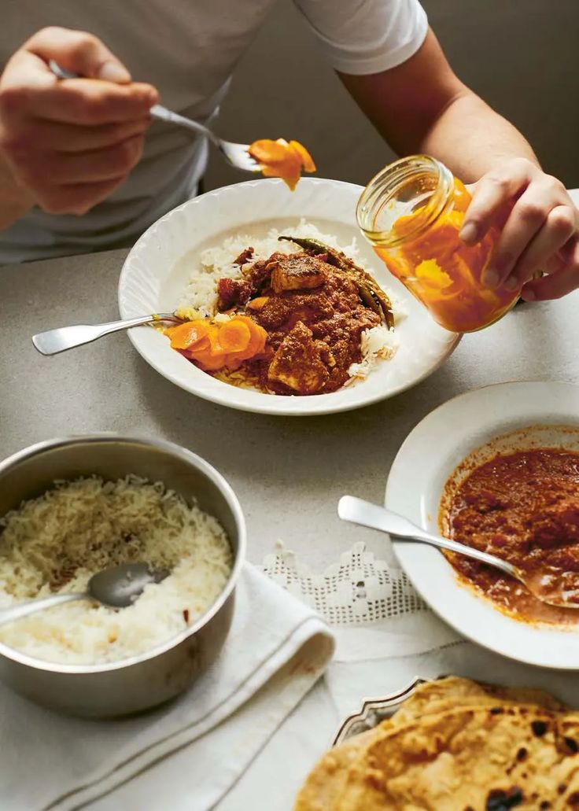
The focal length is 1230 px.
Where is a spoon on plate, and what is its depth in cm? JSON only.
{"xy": [90, 332], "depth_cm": 94.6}
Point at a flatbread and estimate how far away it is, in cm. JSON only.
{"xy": [468, 697], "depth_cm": 75.7}
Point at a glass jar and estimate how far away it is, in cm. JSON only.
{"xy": [432, 242], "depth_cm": 85.7}
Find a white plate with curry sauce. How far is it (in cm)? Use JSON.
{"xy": [257, 216], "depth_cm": 110.1}
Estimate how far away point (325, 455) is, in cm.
92.1
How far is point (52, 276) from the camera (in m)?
1.07
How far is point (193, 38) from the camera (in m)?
1.10
